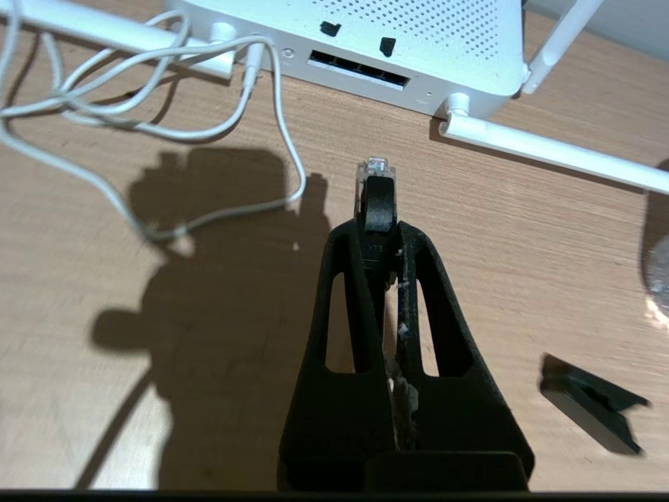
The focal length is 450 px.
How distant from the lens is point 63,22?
233 mm

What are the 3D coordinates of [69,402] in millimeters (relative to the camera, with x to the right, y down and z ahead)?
(-113, 64, 192)

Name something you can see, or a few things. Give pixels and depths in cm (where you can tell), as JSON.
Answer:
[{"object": "white router", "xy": [421, 41], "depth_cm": 26.3}, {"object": "ethernet cable", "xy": [377, 202]}]

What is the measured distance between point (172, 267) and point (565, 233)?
23.3cm

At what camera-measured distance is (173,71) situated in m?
0.256

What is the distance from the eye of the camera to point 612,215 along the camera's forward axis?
11.86 inches

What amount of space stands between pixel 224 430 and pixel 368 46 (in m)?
0.208

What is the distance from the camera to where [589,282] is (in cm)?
27.8

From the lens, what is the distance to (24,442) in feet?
0.603

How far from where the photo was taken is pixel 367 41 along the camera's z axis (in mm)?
251

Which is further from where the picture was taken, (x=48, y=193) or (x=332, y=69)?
(x=332, y=69)

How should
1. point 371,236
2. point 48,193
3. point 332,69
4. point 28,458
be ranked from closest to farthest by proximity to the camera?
point 371,236
point 28,458
point 48,193
point 332,69

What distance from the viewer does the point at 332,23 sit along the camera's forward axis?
0.814ft

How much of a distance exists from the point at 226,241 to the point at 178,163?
4.9cm

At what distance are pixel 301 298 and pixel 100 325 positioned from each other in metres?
0.093

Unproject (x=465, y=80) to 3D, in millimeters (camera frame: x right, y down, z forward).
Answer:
(74, -96, 259)

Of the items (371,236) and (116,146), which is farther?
(116,146)

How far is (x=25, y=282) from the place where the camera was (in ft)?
0.667
